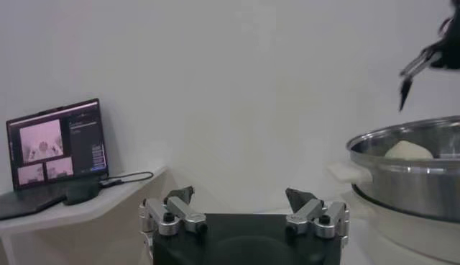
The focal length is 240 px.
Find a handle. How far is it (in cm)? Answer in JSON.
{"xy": [348, 173], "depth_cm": 36.7}
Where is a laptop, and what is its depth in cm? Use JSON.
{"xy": [56, 145], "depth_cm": 77.4}
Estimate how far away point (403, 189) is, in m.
0.304
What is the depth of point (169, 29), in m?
0.731
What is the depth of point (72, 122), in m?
0.768
